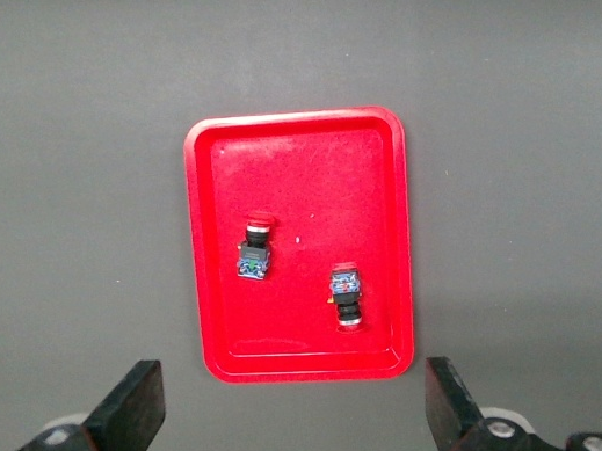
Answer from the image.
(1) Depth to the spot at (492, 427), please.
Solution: 105 millimetres
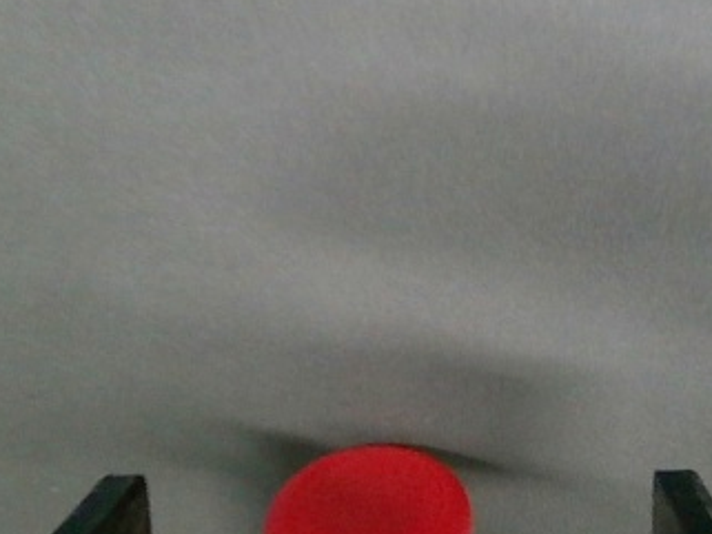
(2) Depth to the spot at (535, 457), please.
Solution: 180 millimetres
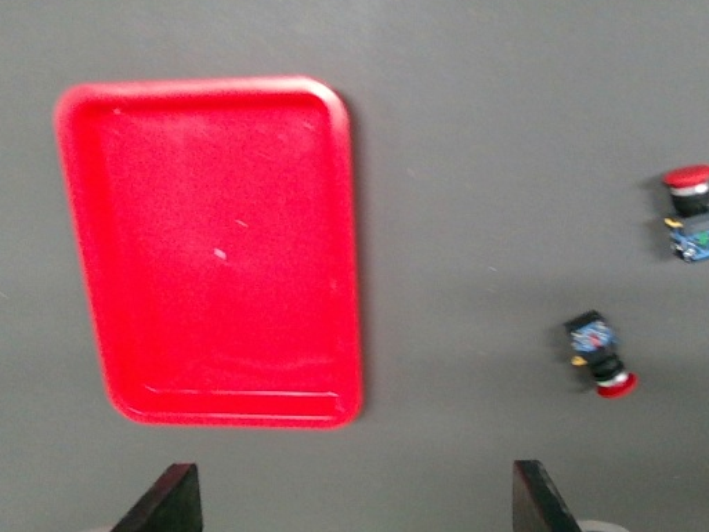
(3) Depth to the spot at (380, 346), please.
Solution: 536 millimetres
